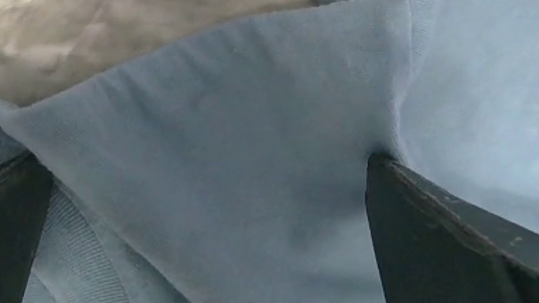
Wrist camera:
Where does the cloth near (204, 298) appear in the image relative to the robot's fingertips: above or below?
below
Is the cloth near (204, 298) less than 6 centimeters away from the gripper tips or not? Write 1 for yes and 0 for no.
1
